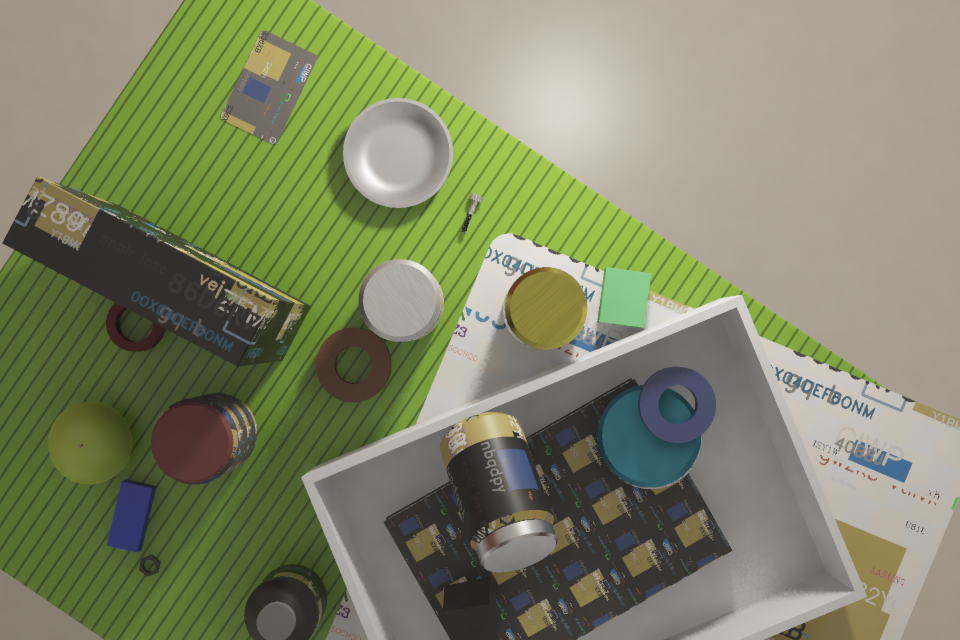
From the camera, how far is the bottle @ [286, 604]? In metres, please. Leave out the unit. -> 1.42
From this vantage point, how far off is pixel [258, 53]? In metres, please. Leave out the unit. -> 1.54
What's the camera's distance to the block @ [624, 297]? In metres, please. Leave out the unit. -> 1.51
The jar @ [203, 438] and pixel [466, 90]: how much farther off is the second one? In metres, please. Leave out the unit. -> 0.80
Find the depth of the card @ [269, 87]. In metres, please. Leave out the unit. -> 1.54
How far back from the lens is pixel [577, 364]? In metres, please. Leave out the unit. -> 1.42
Please determine how far apart the card @ [269, 87] and the jar @ [203, 438] are. In metres, please. Leave out the unit. -> 0.33
Is pixel [914, 136] in front of pixel [400, 591], as seen from the camera? Write 1 for yes and 0 for no. -> 0
